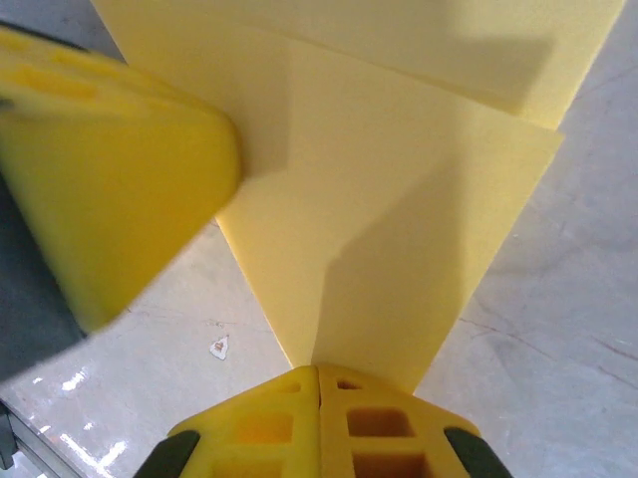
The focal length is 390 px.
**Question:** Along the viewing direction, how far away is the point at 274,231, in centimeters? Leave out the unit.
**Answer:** 7.9

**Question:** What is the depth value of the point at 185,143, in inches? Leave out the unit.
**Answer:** 2.4

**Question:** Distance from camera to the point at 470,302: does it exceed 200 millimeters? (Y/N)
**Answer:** N

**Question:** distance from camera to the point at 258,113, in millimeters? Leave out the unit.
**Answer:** 70

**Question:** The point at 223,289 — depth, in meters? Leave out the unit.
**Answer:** 0.098

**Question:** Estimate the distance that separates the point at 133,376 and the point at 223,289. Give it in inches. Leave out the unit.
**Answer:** 2.9

